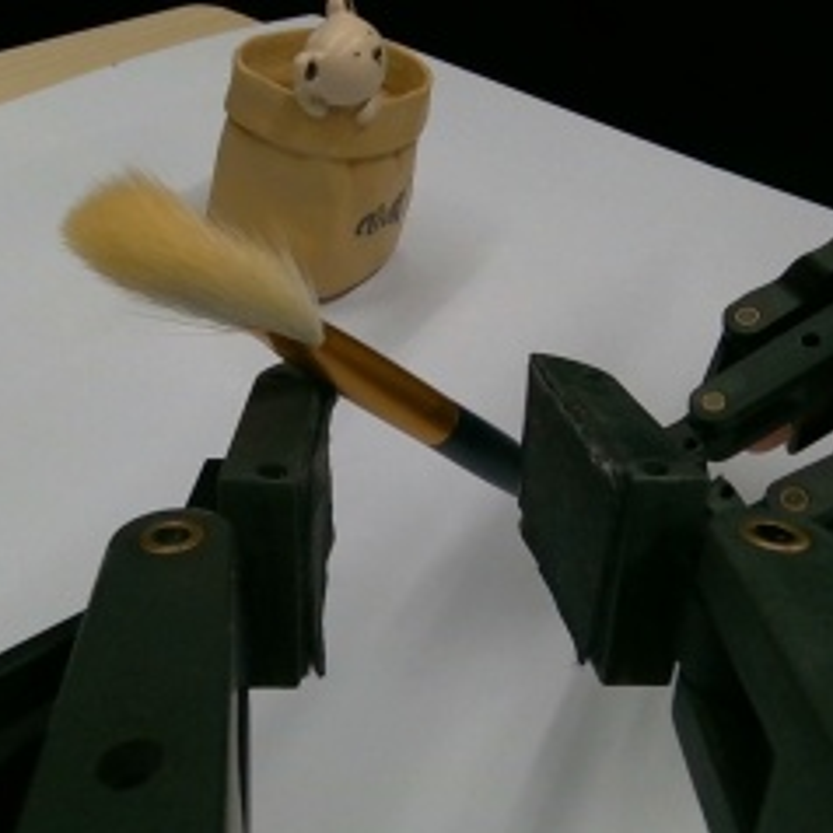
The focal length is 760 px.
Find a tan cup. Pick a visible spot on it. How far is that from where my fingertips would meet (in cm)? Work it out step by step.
Where the fingertips would meet: at (443, 471), depth ≈ 11.4 cm
Tan cup: at (313, 173), depth ≈ 26.0 cm
Forward = object depth - fingertip depth = 26.0 - 11.4 = 14.6 cm
Right of the fingertips ≈ -3.2 cm
Down from the fingertips ≈ -9.2 cm
Total distance = √(forward² + right² + down²) = √(14.6² + (-3.2)² + (-9.2)²) = 17.6 cm
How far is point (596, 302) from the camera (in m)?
0.336
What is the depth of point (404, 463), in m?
0.247
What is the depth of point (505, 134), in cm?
44.8
